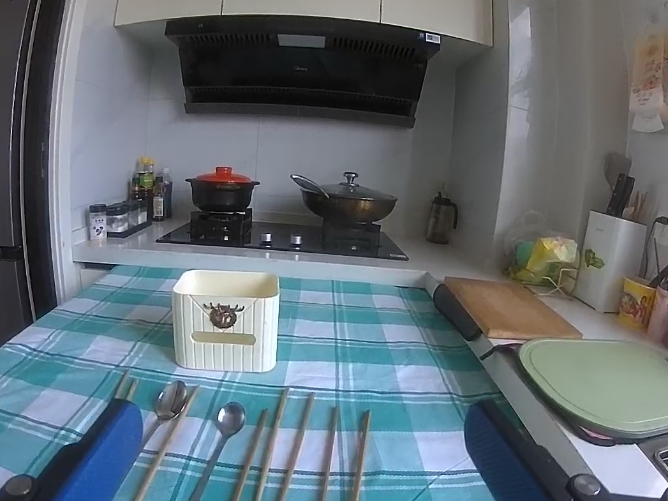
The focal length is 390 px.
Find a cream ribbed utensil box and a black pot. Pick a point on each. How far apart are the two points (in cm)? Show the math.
Cream ribbed utensil box: at (224, 314), depth ≈ 56.8 cm
Black pot: at (224, 190), depth ≈ 123.0 cm
Gap in the image plane ≈ 37.6 cm
Depth gap = 123.0 − 56.8 = 66.2 cm
Straight-line distance = √(gap in the image plane² + depth gap²) = √(37.6² + 66.2²) = 76.1 cm
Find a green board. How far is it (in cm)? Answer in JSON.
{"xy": [621, 389], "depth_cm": 43.1}
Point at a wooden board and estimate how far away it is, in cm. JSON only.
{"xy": [504, 308], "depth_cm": 72.3}
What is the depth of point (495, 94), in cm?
104.0
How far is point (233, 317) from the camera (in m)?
0.57
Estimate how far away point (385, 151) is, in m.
1.50
